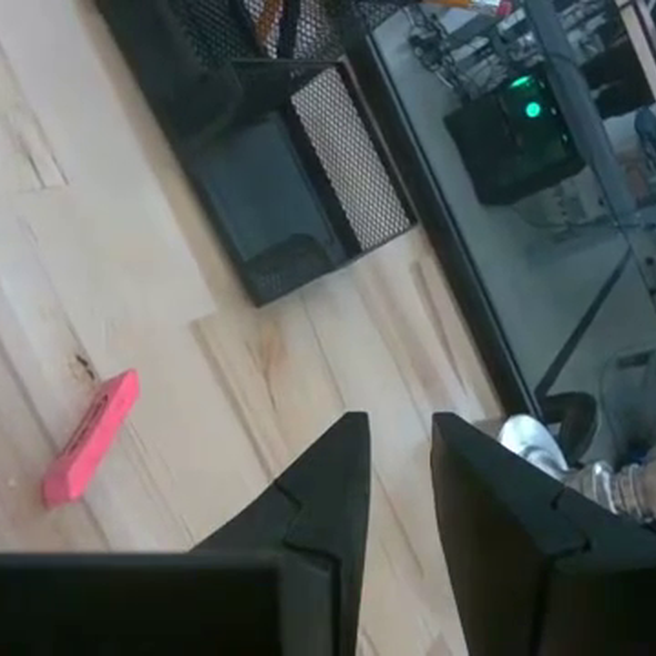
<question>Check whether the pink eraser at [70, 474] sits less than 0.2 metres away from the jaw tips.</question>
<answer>yes</answer>
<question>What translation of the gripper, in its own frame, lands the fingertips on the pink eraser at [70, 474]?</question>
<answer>left: 0.097 metres, then down: 0.052 metres, then forward: 0.062 metres</answer>
